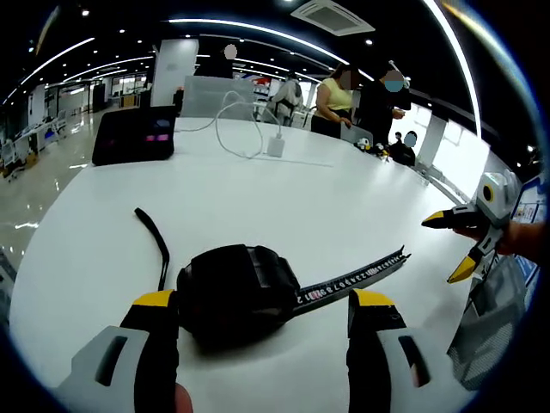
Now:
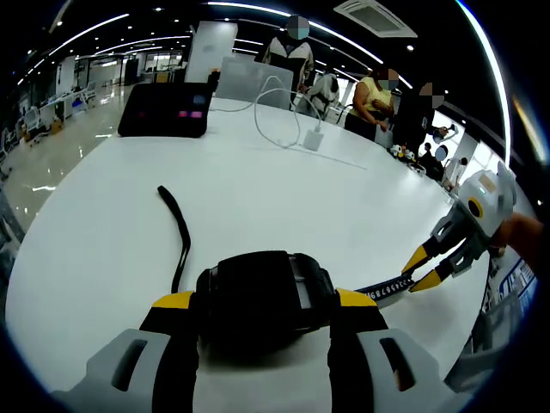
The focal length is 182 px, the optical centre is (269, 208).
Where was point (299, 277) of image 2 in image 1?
[257, 263]
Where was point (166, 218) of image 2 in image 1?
[144, 237]
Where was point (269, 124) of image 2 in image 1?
[232, 137]
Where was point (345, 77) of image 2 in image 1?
[307, 79]
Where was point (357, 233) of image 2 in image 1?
[326, 227]
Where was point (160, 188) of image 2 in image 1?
[136, 210]
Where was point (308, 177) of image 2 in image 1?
[273, 182]
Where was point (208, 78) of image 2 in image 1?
[173, 98]
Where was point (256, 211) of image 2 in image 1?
[226, 220]
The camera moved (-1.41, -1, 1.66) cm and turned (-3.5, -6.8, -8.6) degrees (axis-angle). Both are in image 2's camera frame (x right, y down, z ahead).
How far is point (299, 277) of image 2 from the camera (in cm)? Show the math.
Same point in image 1: (257, 263)
Lens distortion: small
Corrected for the turn = (257, 263) rotated by (3.5, 6.8, 8.6) degrees = (271, 250)
Parallax in x = 271 - 299 = -28 px
Pixels from centre = 271 - 269 = 2 px
Depth = (focal length × move right - pixels from centre × move ahead) / parallax = (182 × (-1.41) - 2 × 1.66) / (-28) = (-256.62 - 3.32) / (-28) = -259.94 / (-28) = 9.3 cm
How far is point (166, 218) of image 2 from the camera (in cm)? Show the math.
Same point in image 1: (144, 237)
Lens distortion: too large to triangulate
Depth ≈ 19.4 cm
